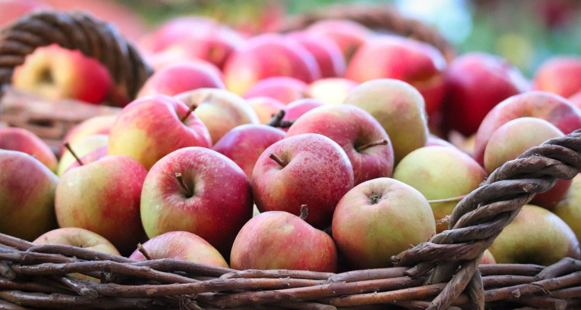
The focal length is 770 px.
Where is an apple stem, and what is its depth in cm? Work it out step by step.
Pixel: (372, 145)
Endpoints: (355, 148), (388, 140)
Size in pixels = sqrt((388 - 355)**2 + (148 - 140)**2) = 34 px
Physical size ~ 2.4 cm
Depth = focal length * physical size / size in pixels = 770 * 2.4 / 34 = 54.4 cm
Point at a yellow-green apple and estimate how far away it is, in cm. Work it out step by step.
Pixel: (196, 197)
Endpoints: (143, 188), (251, 206)
Size in pixels = sqrt((251 - 143)**2 + (206 - 188)**2) = 109 px
Physical size ~ 7.1 cm
Depth = focal length * physical size / size in pixels = 770 * 7.1 / 109 = 50.2 cm
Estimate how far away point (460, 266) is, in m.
0.43
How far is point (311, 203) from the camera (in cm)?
48.5
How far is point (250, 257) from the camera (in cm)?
45.6
